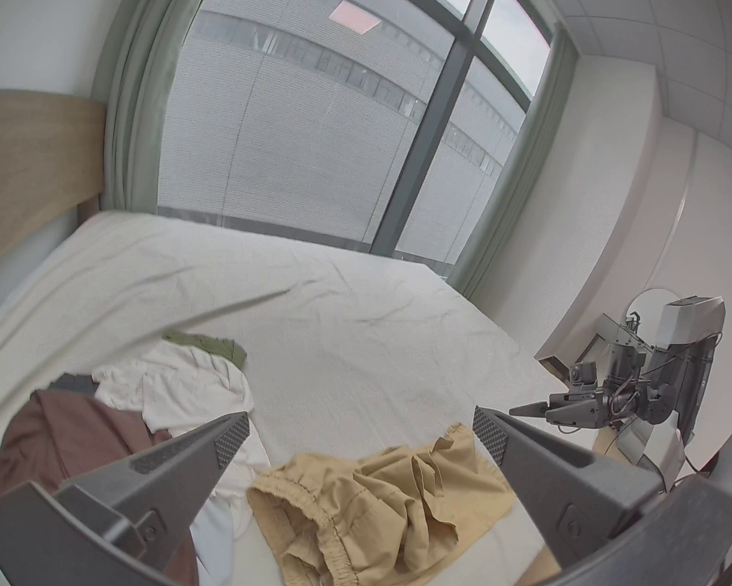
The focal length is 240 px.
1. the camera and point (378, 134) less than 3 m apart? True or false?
true
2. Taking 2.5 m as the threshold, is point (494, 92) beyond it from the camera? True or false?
false
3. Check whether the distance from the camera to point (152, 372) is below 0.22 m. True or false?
false
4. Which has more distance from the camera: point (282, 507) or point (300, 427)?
point (300, 427)
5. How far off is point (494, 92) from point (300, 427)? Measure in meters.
2.242 m
